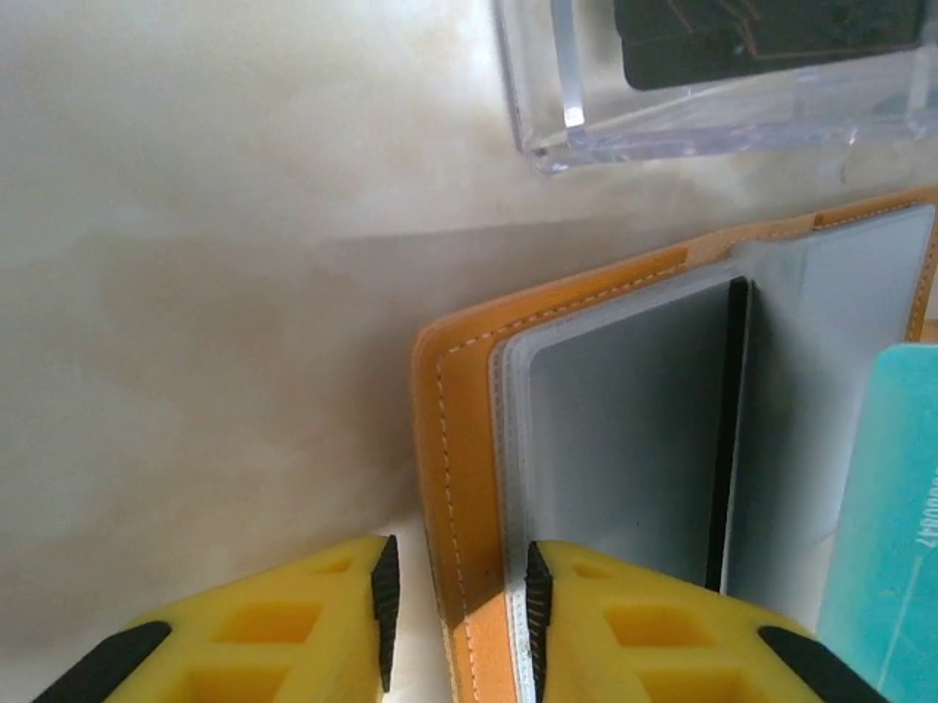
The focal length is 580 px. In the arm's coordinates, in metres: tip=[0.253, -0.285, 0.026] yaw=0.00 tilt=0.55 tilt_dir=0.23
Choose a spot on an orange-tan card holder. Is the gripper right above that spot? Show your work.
Orange-tan card holder: at (440, 440)
Going straight down, the gripper lands at: (464, 566)
Error right in the picture: about -0.005 m
Error up in the picture: about 0.025 m
Picture right, in the arm's axes = (cos(yaw), sin(yaw)) = (cos(0.00), sin(0.00)) = (1.000, 0.000)
Picture up, in the arm's axes = (-sin(yaw), cos(yaw)) = (0.000, 1.000)
Move = error right * picture right + error up * picture up = -0.005 * (1.000, 0.000) + 0.025 * (0.000, 1.000) = (-0.005, 0.025) m
Goal = tip + move = (0.253, -0.285) + (-0.005, 0.025) = (0.248, -0.260) m
Length of the move = sqrt((-0.005)^2 + 0.025^2) = 0.025 m
Lined up (within 0.02 m)? 0.025 >= 0.02, so no
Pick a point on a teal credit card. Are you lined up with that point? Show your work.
Teal credit card: at (887, 513)
Going straight down, the gripper lands at: (464, 566)
Error right in the picture: about 0.060 m
Error up in the picture: about 0.009 m
Picture right, in the arm's axes = (cos(yaw), sin(yaw)) = (cos(0.00), sin(0.00)) = (1.000, 0.000)
Picture up, in the arm's axes = (-sin(yaw), cos(yaw)) = (0.000, 1.000)
Move = error right * picture right + error up * picture up = 0.060 * (1.000, 0.000) + 0.009 * (0.000, 1.000) = (0.060, 0.009) m
Goal = tip + move = (0.253, -0.285) + (0.060, 0.009) = (0.313, -0.276) m
Length of the move = sqrt(0.060^2 + 0.009^2) = 0.061 m
Lined up (within 0.02 m)? 0.061 >= 0.02, so no
